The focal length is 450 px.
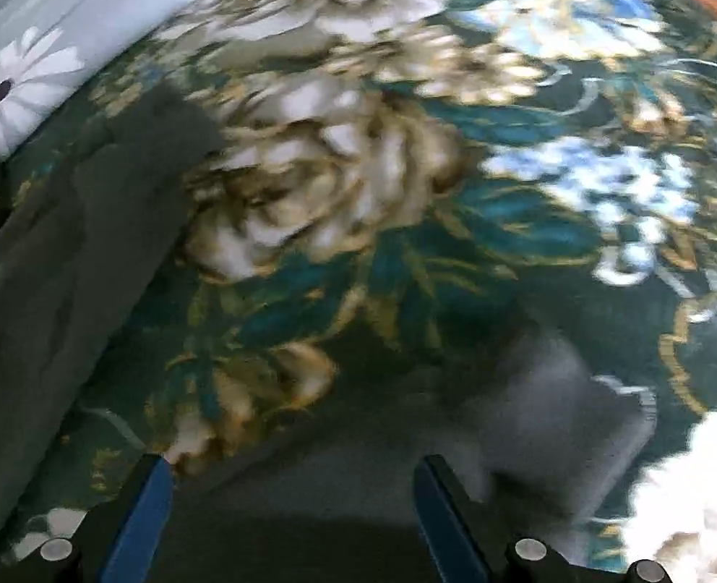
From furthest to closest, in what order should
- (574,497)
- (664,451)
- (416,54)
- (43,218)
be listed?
1. (416,54)
2. (43,218)
3. (664,451)
4. (574,497)

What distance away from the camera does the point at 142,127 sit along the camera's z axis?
0.751ft

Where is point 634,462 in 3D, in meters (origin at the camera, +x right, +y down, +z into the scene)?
(0.129, 0.070, 0.162)

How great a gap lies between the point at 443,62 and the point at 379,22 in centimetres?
7.4

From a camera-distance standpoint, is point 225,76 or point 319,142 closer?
point 319,142

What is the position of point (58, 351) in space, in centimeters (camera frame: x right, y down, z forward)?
(-15.9, 2.8, 19.7)

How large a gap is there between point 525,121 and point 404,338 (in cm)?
15.5

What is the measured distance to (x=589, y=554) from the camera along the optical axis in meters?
0.151

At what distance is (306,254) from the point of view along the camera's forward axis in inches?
9.00

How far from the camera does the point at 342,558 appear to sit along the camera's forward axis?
0.425 ft

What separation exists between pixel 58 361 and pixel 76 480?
71mm

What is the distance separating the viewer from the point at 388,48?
11.37 inches

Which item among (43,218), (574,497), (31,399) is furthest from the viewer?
(43,218)

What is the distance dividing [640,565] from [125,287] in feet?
0.810

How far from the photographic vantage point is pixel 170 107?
23.7 cm

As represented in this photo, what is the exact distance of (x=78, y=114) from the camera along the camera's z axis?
331 millimetres

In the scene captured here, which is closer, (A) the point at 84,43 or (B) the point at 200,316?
(B) the point at 200,316

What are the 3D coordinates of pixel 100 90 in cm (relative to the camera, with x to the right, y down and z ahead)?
(-23.2, -20.0, 33.8)

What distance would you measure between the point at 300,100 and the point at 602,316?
0.224 m

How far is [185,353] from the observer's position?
0.714 ft

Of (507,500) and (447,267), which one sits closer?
(507,500)

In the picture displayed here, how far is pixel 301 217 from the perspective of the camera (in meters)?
0.238

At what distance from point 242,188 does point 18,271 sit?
14.9 cm
